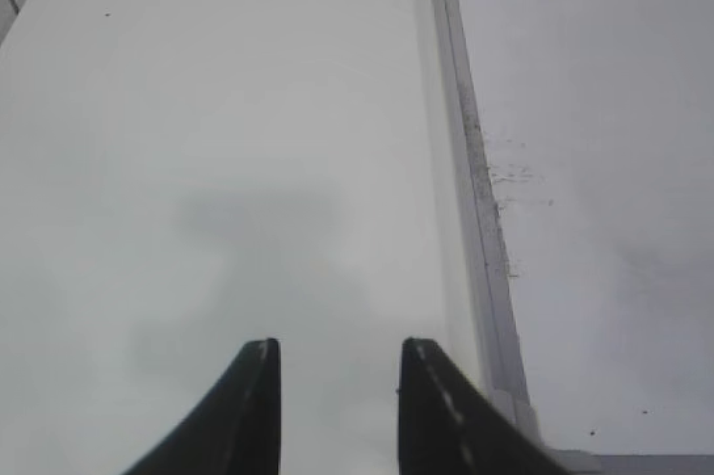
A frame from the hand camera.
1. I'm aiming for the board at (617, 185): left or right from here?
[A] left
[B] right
B
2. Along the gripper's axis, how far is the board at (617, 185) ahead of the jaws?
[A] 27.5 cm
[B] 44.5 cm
A
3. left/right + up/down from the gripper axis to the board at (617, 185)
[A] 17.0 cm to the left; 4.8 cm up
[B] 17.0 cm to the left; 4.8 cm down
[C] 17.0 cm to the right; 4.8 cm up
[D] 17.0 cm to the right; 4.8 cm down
D
